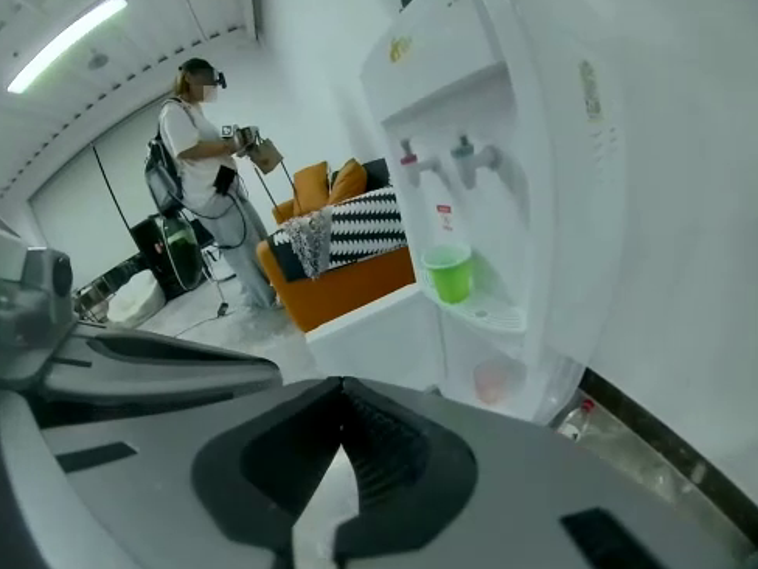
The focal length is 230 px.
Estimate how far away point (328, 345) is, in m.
0.492
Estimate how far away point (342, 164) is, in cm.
170.3
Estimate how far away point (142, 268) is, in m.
2.765
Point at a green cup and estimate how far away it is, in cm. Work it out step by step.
Location: (449, 263)
Edges: (446, 246), (446, 302)
Span in pixels = 302 − 246 = 56 px
Actual span ≈ 8.7 cm
Distance from the camera = focal length × actual span / span in pixels = 230 × 8.7 / 56 = 35.7 cm
